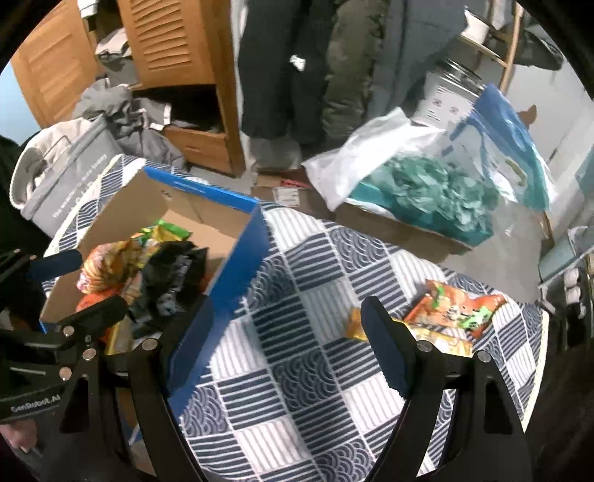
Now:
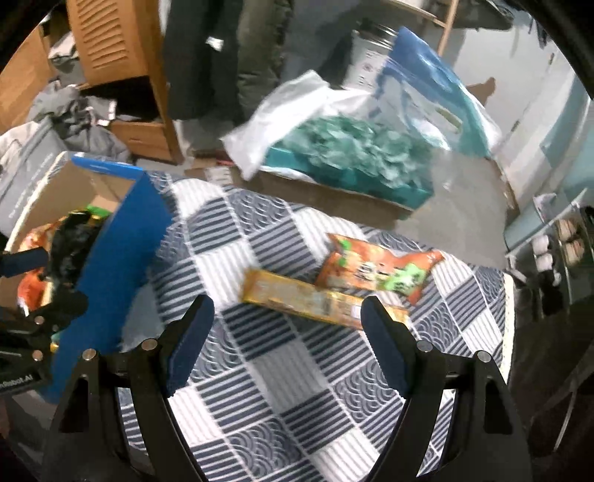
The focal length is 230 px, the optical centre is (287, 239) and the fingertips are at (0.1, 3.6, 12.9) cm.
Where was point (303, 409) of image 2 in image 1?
[383, 430]
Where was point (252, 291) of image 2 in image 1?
[353, 328]
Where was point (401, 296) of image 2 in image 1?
[467, 331]
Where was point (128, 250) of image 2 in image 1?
[233, 283]
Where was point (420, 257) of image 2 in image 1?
[489, 299]
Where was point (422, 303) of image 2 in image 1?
[481, 337]
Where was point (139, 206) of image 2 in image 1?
[251, 239]
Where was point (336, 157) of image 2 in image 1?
[427, 203]
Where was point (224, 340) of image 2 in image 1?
[323, 372]
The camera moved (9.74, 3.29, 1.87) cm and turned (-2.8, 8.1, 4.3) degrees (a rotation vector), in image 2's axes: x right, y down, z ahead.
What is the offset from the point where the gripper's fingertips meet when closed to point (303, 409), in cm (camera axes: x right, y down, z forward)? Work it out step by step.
Match in image 1: (383, 430)
Lens distortion: too large to triangulate
Depth ~ 21.9 cm
Right of the camera ~ 2.0 cm
Down from the camera ~ 20.4 cm
From the fingertips = (right, down, depth) - fingertips = (2.0, 20.4, 21.9) - (0.1, 3.6, 12.9) = (1.9, 16.8, 9.0) cm
Is that point where the fingertips would close? no
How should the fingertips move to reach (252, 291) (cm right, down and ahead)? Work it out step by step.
Match in image 1: (353, 328)
Lens distortion: too large to triangulate
Depth ~ 25.2 cm
Right of the camera ~ -4.0 cm
Down from the camera ~ 5.9 cm
From the fingertips = (right, down, depth) - fingertips = (-4.0, 5.9, 25.2) - (0.1, 3.6, 12.9) = (-4.1, 2.3, 12.3) cm
Is that point where the fingertips would close? no
